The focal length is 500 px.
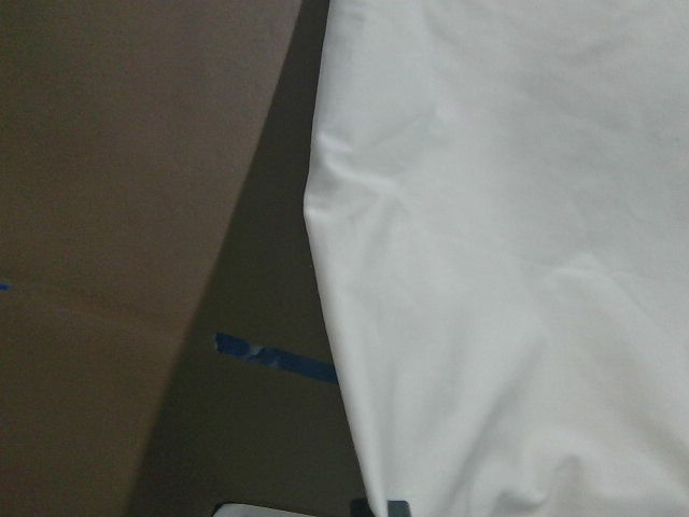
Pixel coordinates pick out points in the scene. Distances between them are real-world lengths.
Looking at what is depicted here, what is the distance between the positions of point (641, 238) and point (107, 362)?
310 millimetres

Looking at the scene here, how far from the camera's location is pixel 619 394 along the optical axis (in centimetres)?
27.8

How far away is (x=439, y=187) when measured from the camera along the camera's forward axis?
25.9 cm

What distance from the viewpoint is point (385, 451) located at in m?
0.186

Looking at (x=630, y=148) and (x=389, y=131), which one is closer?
(x=389, y=131)

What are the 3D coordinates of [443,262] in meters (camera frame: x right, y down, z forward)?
(0.050, 0.000, 0.254)

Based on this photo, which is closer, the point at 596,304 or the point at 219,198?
the point at 219,198

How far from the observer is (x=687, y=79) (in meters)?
0.303

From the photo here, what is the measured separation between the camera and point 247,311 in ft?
0.859

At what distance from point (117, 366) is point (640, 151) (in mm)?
317

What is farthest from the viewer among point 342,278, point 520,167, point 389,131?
point 520,167

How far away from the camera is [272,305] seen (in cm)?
26.5

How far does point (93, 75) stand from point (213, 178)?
72 millimetres

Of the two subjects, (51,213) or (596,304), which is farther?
(596,304)

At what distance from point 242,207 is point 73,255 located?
0.276 ft

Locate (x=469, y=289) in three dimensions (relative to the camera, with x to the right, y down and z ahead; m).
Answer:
(0.064, 0.014, 0.257)

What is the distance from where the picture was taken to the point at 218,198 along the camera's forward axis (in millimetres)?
254

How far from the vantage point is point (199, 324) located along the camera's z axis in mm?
257

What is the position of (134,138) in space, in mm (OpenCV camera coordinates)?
(-103, -60, 244)

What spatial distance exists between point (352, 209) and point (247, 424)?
0.419 ft

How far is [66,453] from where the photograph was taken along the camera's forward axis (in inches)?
9.74

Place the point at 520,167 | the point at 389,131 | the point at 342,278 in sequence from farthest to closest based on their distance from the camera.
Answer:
the point at 520,167 > the point at 389,131 > the point at 342,278

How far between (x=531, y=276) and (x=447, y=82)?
11.4 centimetres
